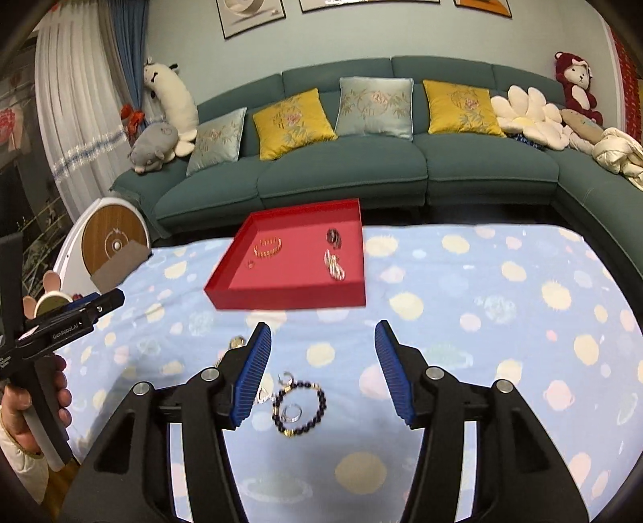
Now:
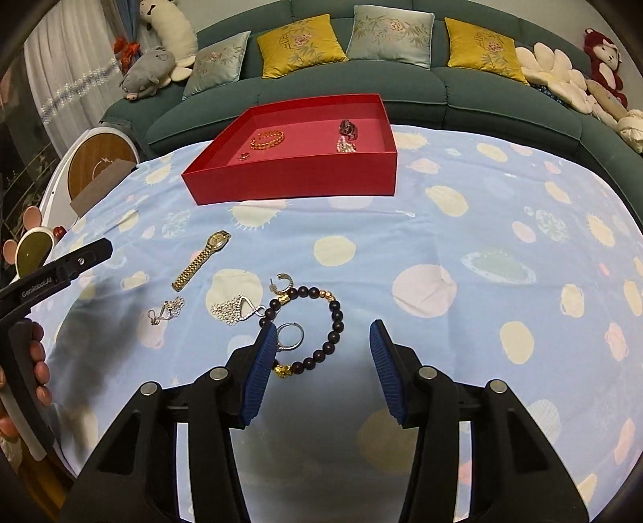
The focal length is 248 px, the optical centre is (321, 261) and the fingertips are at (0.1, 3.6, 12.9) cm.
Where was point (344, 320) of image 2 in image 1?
[326, 402]
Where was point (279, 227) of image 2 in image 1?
[282, 336]
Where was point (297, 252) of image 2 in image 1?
[295, 355]
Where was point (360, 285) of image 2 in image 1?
[338, 379]
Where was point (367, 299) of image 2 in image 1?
[342, 389]
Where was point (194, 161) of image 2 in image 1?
[211, 276]
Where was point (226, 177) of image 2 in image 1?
[239, 292]
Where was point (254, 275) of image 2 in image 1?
[267, 372]
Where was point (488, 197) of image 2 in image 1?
[443, 296]
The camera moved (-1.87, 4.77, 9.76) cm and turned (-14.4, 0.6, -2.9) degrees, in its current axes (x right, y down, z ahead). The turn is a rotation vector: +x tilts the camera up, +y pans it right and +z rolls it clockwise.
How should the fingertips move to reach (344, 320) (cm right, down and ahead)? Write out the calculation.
In image 1: (326, 402)
Lens distortion: large, but it has little effect on this depth
With the camera's turn undone = (326, 402) rotated by (14.4, -0.6, 2.9) degrees = (318, 328)
Parallax in x = 318 - 344 = -26 px
Pixels from centre = 318 - 321 = -3 px
Depth = (focal length * move right - pixels from centre * move ahead) / parallax = (248 * (-1.87) - (-3) * 9.76) / (-26) = (-463.76 - (-29.28)) / (-26) = -434.48 / (-26) = 16.7 cm
Right of the camera = (x - centre x) * depth / focal length = (344 - 321) * 16.7 / 248 = 1.5 cm
Down from the camera = (y - centre y) * depth / focal length = (320 - 261) * 16.7 / 248 = 4.0 cm
Offset = (right, down, depth) - fingertips = (1.5, 4.0, 16.7) - (0.1, 3.6, 12.9) = (1.4, 0.4, 3.8) cm
Between the fingers? no
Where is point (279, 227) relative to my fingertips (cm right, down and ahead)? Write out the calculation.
In image 1: (282, 336)
Lens distortion: too large to triangulate
Depth: about 23.3 cm
Right of the camera = (x - centre x) * depth / focal length = (279 - 321) * 23.3 / 248 = -3.9 cm
Down from the camera = (y - centre y) * depth / focal length = (227 - 261) * 23.3 / 248 = -3.2 cm
Offset = (right, down, depth) - fingertips = (-3.9, -3.2, 23.3) - (0.1, 3.6, 12.9) = (-4.0, -6.8, 10.4) cm
Between the fingers? no
